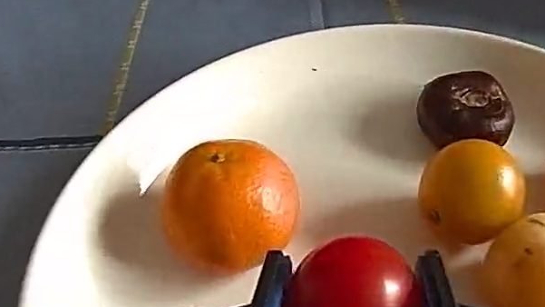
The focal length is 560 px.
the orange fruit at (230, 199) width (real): 4 cm
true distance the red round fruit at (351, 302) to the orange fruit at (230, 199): 8 cm
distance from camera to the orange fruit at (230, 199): 17 cm
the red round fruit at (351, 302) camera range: 10 cm
